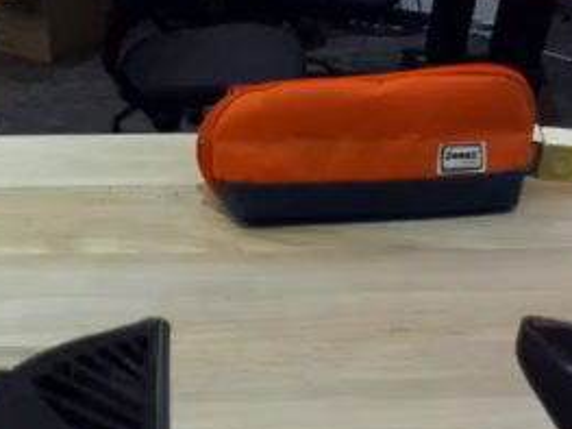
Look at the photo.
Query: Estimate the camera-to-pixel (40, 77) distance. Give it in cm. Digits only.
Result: 280.5
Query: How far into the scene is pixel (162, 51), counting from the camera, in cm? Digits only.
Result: 193.5
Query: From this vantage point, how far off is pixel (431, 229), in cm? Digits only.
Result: 56.7
